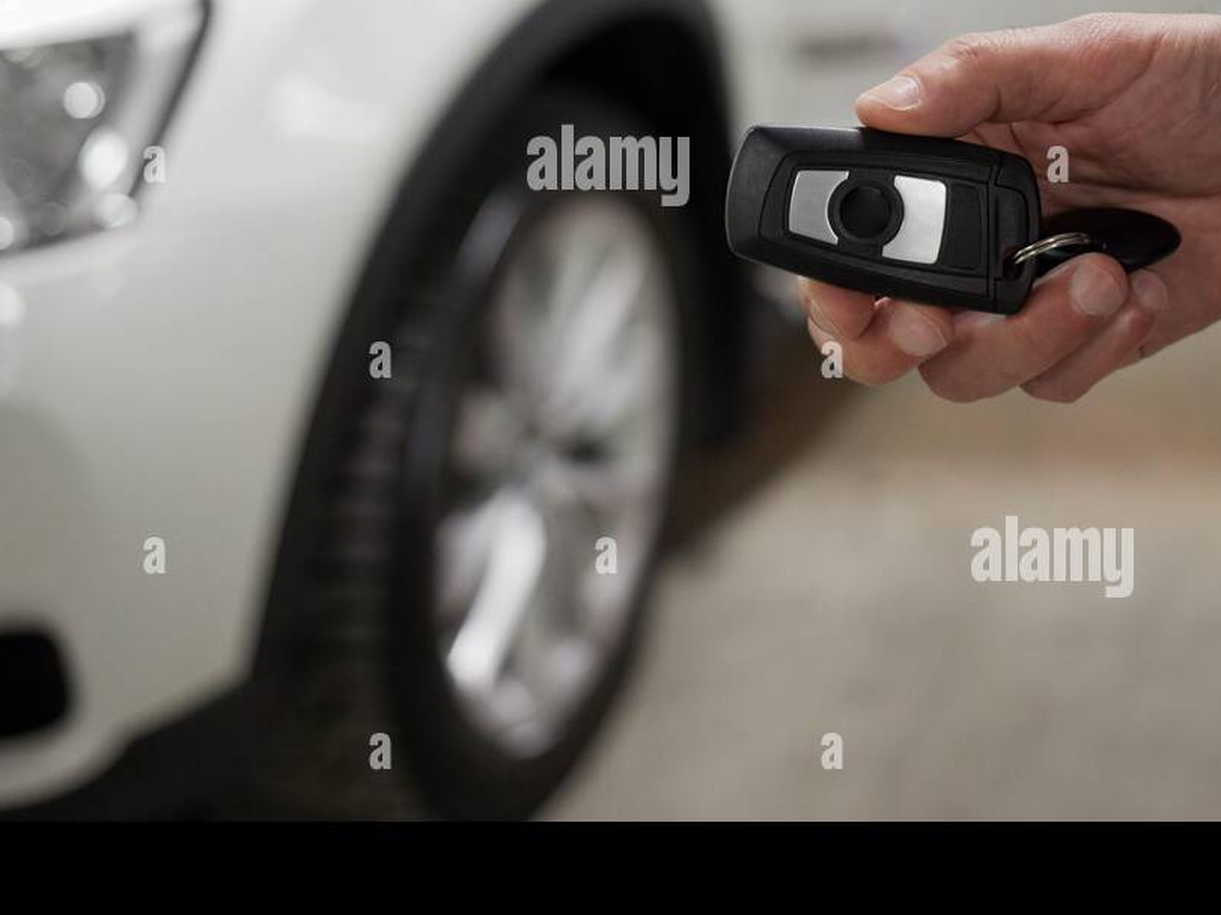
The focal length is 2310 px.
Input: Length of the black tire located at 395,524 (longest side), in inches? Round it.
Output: 24
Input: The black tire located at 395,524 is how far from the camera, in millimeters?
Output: 1887
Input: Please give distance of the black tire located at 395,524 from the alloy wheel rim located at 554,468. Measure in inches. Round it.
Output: 10
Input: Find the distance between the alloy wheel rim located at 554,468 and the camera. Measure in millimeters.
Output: 2122
